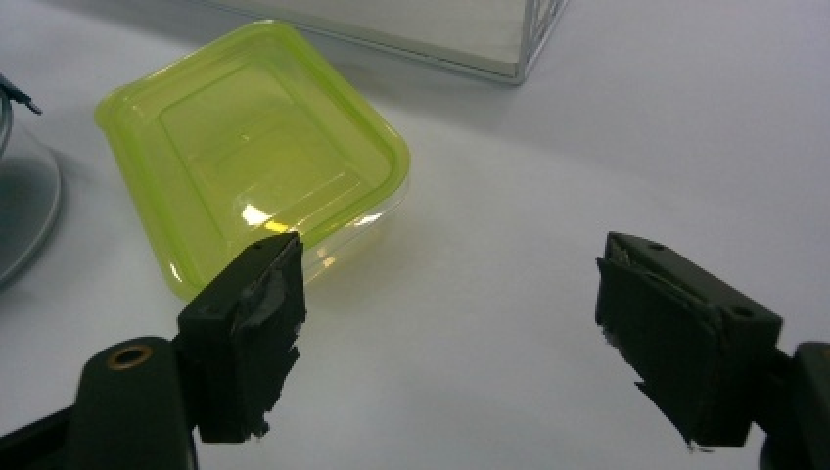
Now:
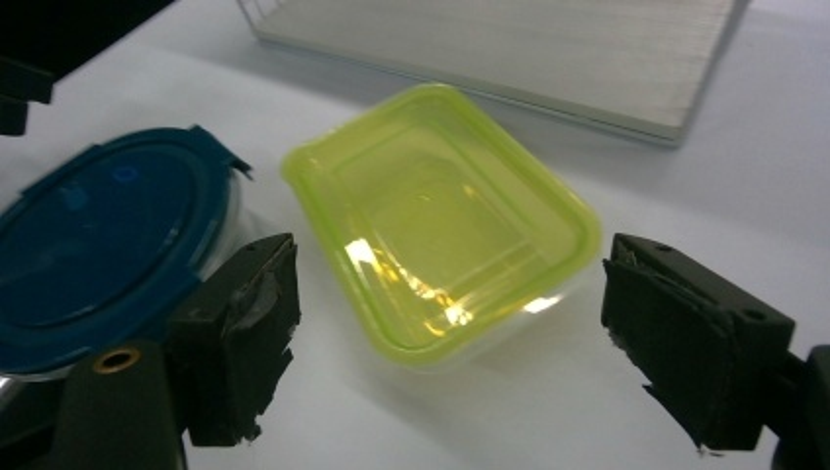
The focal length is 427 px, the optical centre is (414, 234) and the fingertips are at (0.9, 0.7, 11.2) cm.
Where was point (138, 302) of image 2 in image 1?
out of view
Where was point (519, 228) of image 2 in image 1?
[342, 157]
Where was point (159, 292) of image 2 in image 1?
out of view
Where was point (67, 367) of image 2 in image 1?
out of view
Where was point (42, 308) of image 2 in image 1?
out of view
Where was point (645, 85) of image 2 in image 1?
[490, 23]
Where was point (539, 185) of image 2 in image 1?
[359, 119]
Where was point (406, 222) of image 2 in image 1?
[230, 163]
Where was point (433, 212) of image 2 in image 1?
[259, 151]
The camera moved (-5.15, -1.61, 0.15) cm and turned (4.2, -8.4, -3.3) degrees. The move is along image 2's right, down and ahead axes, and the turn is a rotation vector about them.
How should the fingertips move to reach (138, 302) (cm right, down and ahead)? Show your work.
Match in image 1: out of view, so can't triangulate
Depth by eye ≈ 18.6 cm
Right of the camera ≈ -12.2 cm
Down from the camera ≈ 3.0 cm
From the fingertips = (right, down, depth) − fingertips = (-12.2, 3.0, 18.6) − (0.9, 0.7, 11.2) = (-13.1, 2.3, 7.4) cm
Would the fingertips close on that exact spot? no
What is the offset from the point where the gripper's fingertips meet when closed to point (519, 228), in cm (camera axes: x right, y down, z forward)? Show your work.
Match in image 1: (342, 157)
Lens distortion: small
With the camera's turn undone = (342, 157) rotated by (-4.2, 8.4, 3.3) degrees = (409, 188)
Disparity in x = 409 − 519 = -110 px
Pixels from centre = 409 − 414 = -5 px
Depth = (focal length × move right − pixels from centre × move ahead) ÷ disparity = (427 × (-5.15) − (-5) × 0.15) ÷ (-110) = (-2199.05 − (-0.75)) ÷ (-110) = -2198.3 ÷ (-110) = 20.0 cm
Right of the camera = (x − centre x) × depth ÷ focal length = (519 − 414) × 20.0 ÷ 427 = 4.9 cm
Down from the camera = (y − centre y) × depth ÷ focal length = (228 − 234) × 20.0 ÷ 427 = -0.3 cm
From the fingertips = (right, down, depth) − fingertips = (4.9, -0.3, 20.0) − (0.9, 0.7, 11.2) = (4.0, -1.0, 8.8) cm
Would the fingertips close on that exact spot? no
